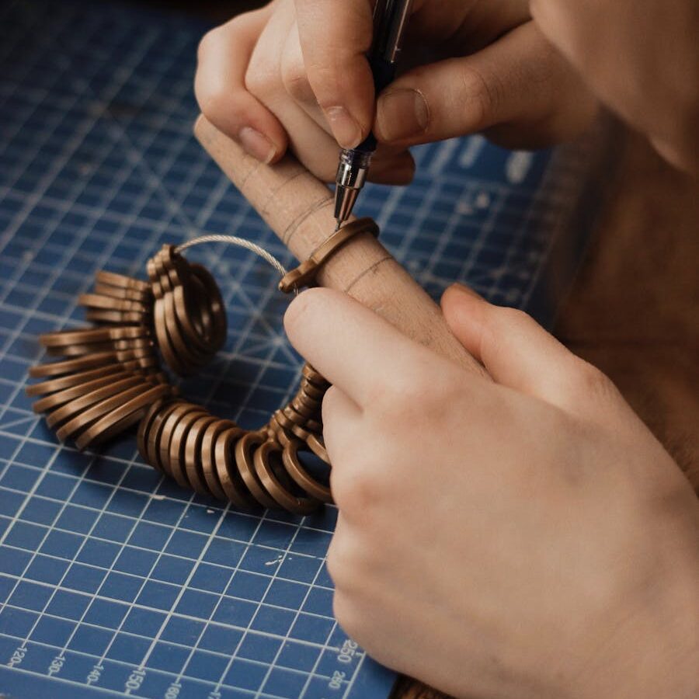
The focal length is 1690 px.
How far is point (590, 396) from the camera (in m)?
0.366
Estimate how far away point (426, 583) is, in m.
0.357
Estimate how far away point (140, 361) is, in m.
0.447
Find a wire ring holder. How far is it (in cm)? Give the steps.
Position in the image: (185, 342)
Edges: (45, 333), (328, 464)
Size in pixels = sqrt((328 - 45)^2 + (464 - 333)^2) = 312 px
Actual size ≈ 8.0 cm
Depth = focal length * actual size / size in pixels = 1690 * 8.0 / 312 = 43.3 cm
